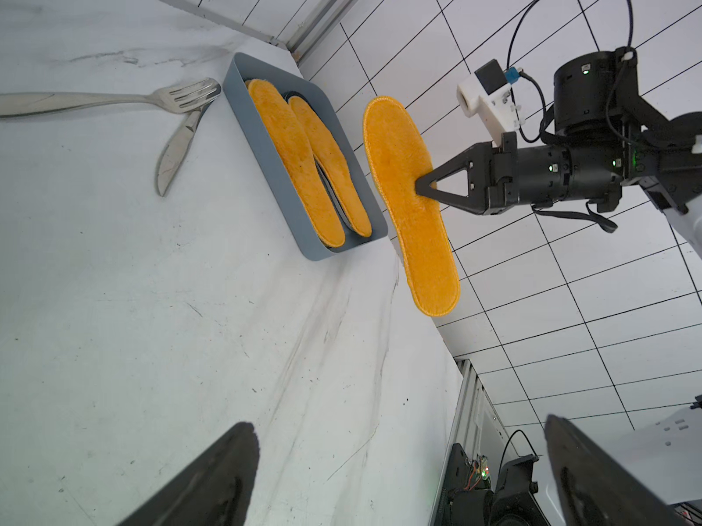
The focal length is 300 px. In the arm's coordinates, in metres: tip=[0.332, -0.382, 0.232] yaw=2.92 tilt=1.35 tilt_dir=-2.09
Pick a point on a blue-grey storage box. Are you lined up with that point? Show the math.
Blue-grey storage box: pixel (268, 159)
Spot straight below the gripper: (136, 491)
Offset right in the image ≈ -0.026 m, ignoring height (the point only appears right of the landing spot because of the viewpoint)
Offset up in the image ≈ 0.318 m
Image right, in the arm's axes = (cos(yaw), sin(yaw)) = (cos(2.92), sin(2.92)) = (-0.976, 0.220)
Image up, in the arm's axes = (-sin(yaw), cos(yaw)) = (-0.220, -0.976)
Move = offset right · image right + offset up · image up = -0.026 · (-0.976, 0.220) + 0.318 · (-0.220, -0.976) = (-0.045, -0.316) m
Target = tip + move = (0.332, -0.382) + (-0.045, -0.316) = (0.287, -0.698) m
Distance to move = √((-0.045)² + (-0.316)²) = 0.319 m
Lined up (within 0.02 m)? 0.319 ≥ 0.02, so no
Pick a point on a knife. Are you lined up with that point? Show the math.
Knife: pixel (177, 150)
Spot straight below the gripper: (136, 491)
Offset right in the image ≈ -0.099 m, ignoring height (the point only appears right of the landing spot because of the viewpoint)
Offset up in the image ≈ 0.254 m
Image right, in the arm's axes = (cos(yaw), sin(yaw)) = (cos(2.92), sin(2.92)) = (-0.976, 0.220)
Image up, in the arm's axes = (-sin(yaw), cos(yaw)) = (-0.220, -0.976)
Move = offset right · image right + offset up · image up = -0.099 · (-0.976, 0.220) + 0.254 · (-0.220, -0.976) = (0.041, -0.270) m
Target = tip + move = (0.332, -0.382) + (0.041, -0.270) = (0.373, -0.652) m
Distance to move = √(0.041² + (-0.270)²) = 0.273 m
Lined up (within 0.02 m)? 0.273 ≥ 0.02, so no
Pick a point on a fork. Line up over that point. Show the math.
Fork: pixel (94, 98)
Spot straight below the gripper: (136, 491)
Offset right in the image ≈ -0.161 m
Offset up in the image ≈ 0.242 m
Image right, in the arm's axes = (cos(yaw), sin(yaw)) = (cos(2.92), sin(2.92)) = (-0.976, 0.220)
Image up, in the arm's axes = (-sin(yaw), cos(yaw)) = (-0.220, -0.976)
Move = offset right · image right + offset up · image up = -0.161 · (-0.976, 0.220) + 0.242 · (-0.220, -0.976) = (0.104, -0.272) m
Target = tip + move = (0.332, -0.382) + (0.104, -0.272) = (0.436, -0.654) m
Distance to move = √(0.104² + (-0.272)²) = 0.291 m
Lined up to begin with (within 0.02 m)? 0.291 ≥ 0.02, so no
